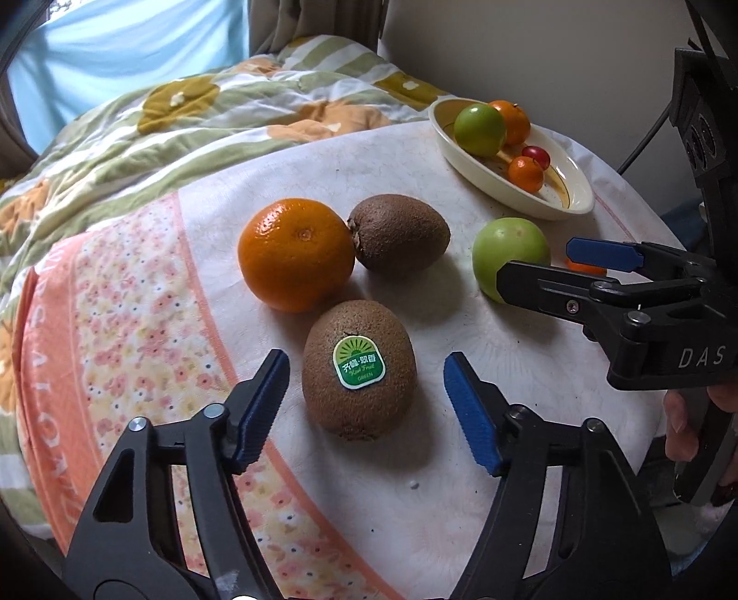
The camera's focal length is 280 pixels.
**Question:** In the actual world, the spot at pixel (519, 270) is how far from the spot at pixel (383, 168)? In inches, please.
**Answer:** 6.2 in

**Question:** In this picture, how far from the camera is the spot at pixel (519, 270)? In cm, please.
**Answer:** 9.8 cm

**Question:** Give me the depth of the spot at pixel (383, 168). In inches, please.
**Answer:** 8.7 in

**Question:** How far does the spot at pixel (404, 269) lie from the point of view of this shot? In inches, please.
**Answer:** 5.8 in

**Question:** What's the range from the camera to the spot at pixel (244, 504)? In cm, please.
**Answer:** 9.1 cm

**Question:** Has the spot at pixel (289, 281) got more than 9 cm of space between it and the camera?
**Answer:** yes

